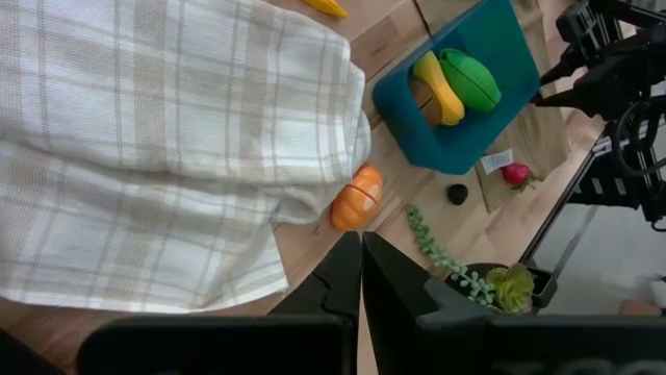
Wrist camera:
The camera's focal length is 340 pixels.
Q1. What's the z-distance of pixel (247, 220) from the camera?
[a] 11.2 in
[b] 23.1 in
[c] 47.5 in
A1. a

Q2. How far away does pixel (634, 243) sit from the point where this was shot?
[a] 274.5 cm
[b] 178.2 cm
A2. a

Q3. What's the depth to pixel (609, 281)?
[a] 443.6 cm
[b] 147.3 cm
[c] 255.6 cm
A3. c

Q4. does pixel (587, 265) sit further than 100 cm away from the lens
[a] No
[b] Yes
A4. b

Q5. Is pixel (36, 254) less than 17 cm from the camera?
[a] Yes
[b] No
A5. b

